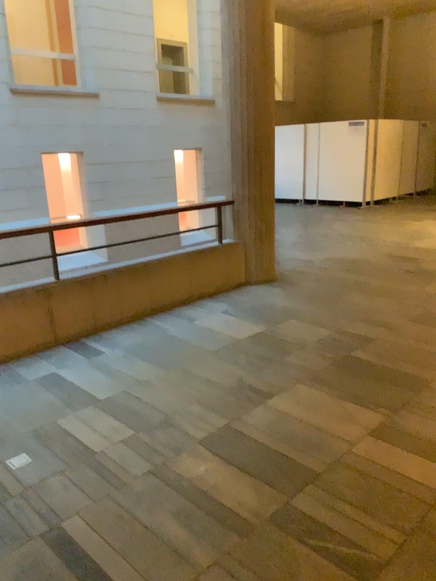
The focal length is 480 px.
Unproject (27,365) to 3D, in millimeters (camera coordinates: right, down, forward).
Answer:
(-1366, 586, 3479)

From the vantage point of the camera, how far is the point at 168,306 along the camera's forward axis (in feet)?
15.0

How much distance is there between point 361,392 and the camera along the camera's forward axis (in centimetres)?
293

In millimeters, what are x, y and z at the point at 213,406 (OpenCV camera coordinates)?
(-21, 716, 2830)

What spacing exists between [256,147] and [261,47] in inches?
37.9

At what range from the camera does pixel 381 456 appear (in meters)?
2.31

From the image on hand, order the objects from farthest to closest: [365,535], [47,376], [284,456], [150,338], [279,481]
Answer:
[150,338] → [47,376] → [284,456] → [279,481] → [365,535]

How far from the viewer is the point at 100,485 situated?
2186 millimetres

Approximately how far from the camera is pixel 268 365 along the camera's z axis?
3338 mm

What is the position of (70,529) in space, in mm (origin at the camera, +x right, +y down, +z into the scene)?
(-589, 983, 1941)

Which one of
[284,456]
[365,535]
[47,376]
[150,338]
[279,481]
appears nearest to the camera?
[365,535]

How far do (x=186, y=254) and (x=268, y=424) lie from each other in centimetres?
247

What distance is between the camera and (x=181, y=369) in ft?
10.9

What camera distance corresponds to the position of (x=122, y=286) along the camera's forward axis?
13.9ft

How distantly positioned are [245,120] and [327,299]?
2.01 m

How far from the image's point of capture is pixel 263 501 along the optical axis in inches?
80.9

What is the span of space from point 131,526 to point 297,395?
4.34 ft

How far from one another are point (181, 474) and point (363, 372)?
1.51 metres

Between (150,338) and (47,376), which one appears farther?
(150,338)

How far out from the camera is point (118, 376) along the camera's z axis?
128 inches

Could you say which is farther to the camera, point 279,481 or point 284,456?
point 284,456

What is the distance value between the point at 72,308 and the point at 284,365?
177cm
